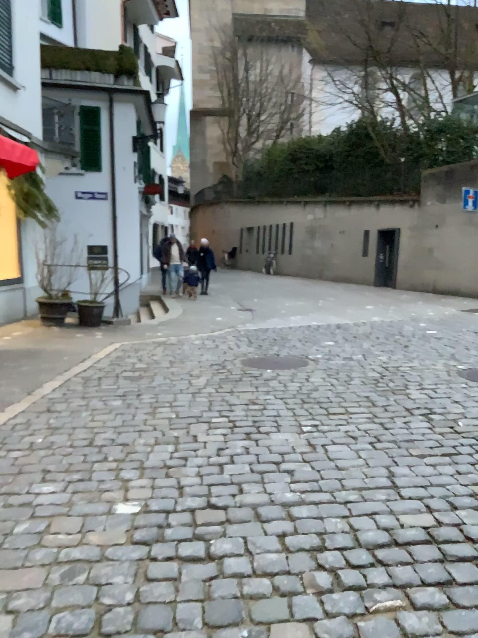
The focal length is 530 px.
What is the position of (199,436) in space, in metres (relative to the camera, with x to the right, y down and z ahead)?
(-0.26, 0.83, 3.56)

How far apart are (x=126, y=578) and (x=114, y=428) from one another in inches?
67.2

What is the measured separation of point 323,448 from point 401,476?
0.55m

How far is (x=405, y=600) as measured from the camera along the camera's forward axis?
6.34ft

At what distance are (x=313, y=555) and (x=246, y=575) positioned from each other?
0.31 metres

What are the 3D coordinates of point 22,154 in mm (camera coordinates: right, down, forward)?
(-1407, -1027, 3482)

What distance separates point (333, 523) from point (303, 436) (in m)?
1.12

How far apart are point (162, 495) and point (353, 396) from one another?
223 centimetres

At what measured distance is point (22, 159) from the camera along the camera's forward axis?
3.47 metres

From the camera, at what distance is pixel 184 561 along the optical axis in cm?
217

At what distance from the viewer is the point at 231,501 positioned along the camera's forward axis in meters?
2.66

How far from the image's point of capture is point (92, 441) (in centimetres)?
346

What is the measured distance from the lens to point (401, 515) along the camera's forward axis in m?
2.50

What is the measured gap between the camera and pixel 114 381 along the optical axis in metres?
4.92

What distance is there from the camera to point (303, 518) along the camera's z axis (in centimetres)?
249

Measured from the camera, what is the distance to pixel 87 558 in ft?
7.16

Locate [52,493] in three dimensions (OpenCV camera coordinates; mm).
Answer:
(-951, 928, 2732)
